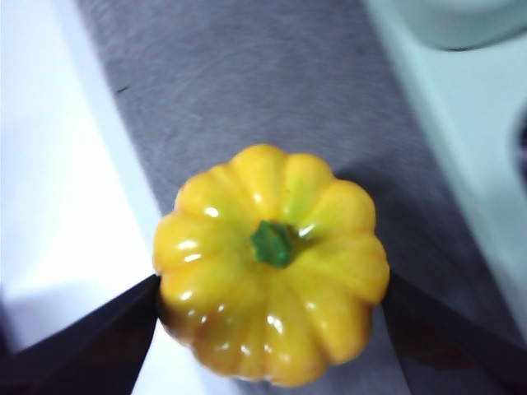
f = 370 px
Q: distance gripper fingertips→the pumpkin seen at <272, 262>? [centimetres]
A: approx. 2.7cm
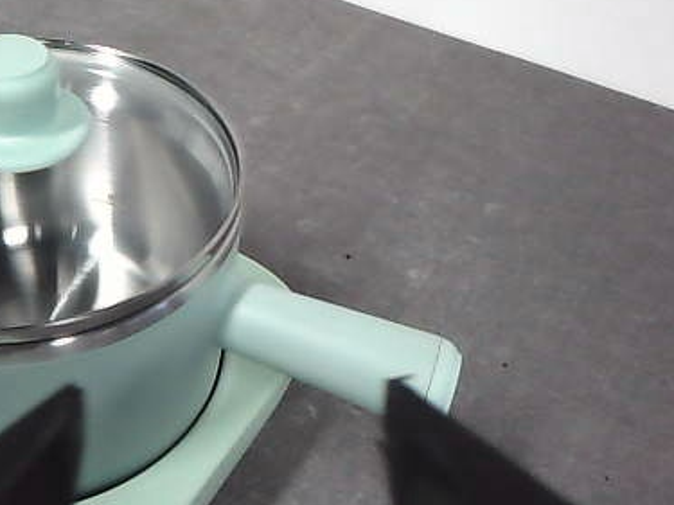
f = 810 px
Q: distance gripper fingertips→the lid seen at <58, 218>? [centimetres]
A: approx. 15.1cm
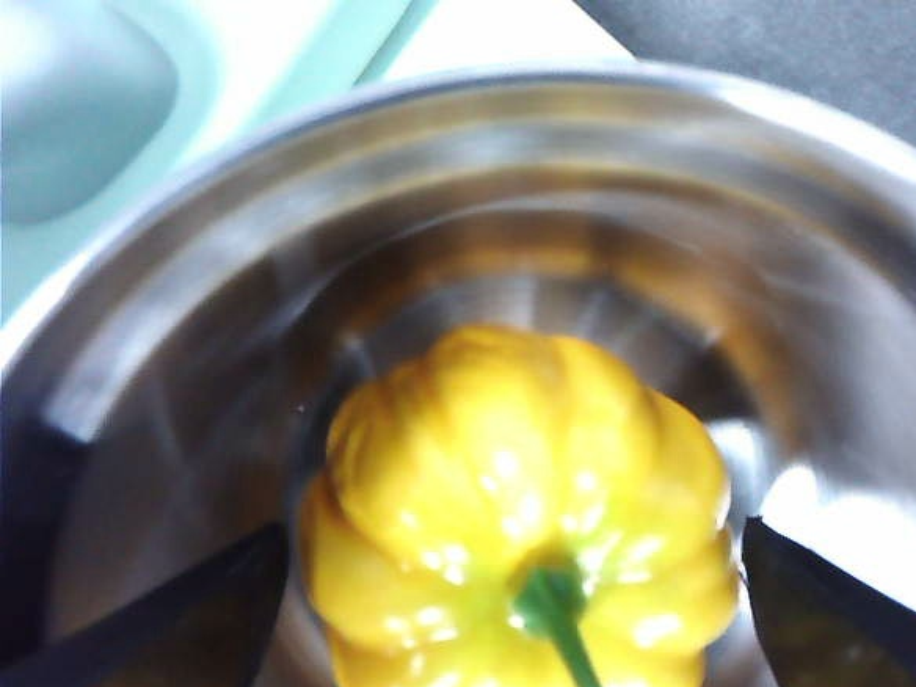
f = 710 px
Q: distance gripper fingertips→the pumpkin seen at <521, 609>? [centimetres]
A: approx. 1.9cm
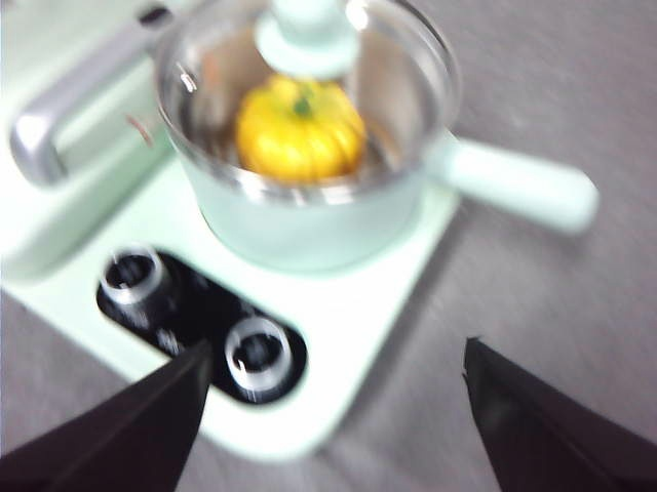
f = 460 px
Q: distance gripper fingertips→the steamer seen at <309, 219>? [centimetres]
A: approx. 11.2cm
